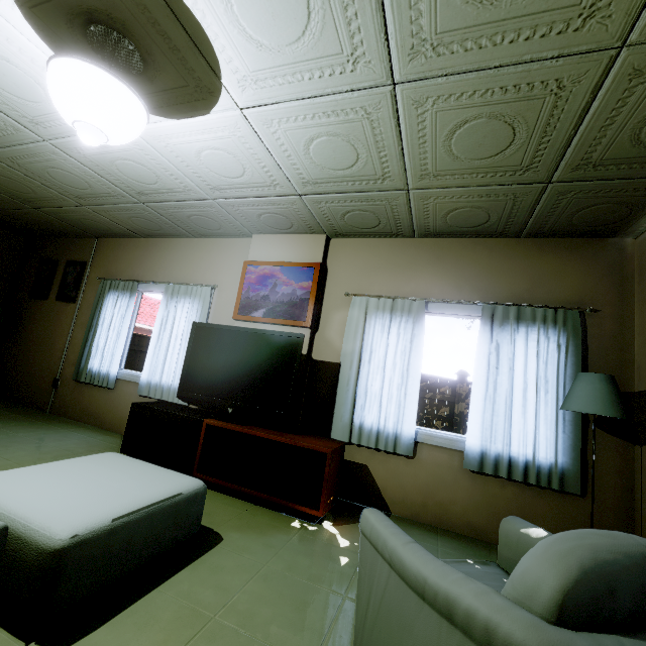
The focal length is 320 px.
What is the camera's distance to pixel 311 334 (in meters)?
3.64

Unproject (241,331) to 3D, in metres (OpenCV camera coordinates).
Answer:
(-0.83, 0.09, 3.29)

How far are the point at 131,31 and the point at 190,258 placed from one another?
119 inches

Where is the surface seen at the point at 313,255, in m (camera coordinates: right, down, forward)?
(-0.11, -0.79, 3.78)

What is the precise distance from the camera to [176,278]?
14.9ft

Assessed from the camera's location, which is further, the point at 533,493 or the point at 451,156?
the point at 533,493

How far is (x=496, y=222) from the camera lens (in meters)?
2.98

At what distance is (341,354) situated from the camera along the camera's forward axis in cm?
349

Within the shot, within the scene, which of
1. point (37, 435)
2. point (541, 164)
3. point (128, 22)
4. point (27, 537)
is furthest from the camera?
point (37, 435)

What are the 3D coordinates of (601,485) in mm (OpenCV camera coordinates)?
(2257, 1315, 2621)

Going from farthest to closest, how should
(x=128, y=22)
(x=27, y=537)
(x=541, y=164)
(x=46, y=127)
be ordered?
(x=46, y=127)
(x=541, y=164)
(x=128, y=22)
(x=27, y=537)

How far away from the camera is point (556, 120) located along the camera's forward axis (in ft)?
6.04

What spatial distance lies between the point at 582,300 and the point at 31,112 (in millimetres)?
4807

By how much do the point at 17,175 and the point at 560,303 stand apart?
5.73 metres

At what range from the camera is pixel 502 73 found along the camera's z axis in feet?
5.32

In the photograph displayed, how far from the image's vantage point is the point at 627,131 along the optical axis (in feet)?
6.04

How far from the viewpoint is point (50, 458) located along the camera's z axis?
10.2 feet

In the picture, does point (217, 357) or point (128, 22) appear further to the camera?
point (217, 357)

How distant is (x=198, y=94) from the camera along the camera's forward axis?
2.05 metres

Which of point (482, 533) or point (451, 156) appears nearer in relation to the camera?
point (451, 156)

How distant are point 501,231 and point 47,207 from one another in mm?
5560

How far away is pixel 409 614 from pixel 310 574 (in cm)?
123

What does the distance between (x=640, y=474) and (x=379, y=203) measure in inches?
119
